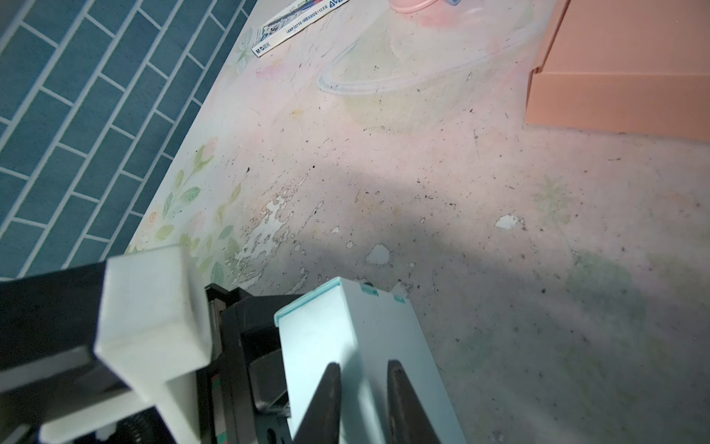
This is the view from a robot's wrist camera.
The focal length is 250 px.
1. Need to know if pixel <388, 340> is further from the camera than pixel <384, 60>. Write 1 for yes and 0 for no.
0
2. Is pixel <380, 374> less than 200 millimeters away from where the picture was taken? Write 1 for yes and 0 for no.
1
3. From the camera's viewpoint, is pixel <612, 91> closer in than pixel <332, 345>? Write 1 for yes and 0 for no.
0
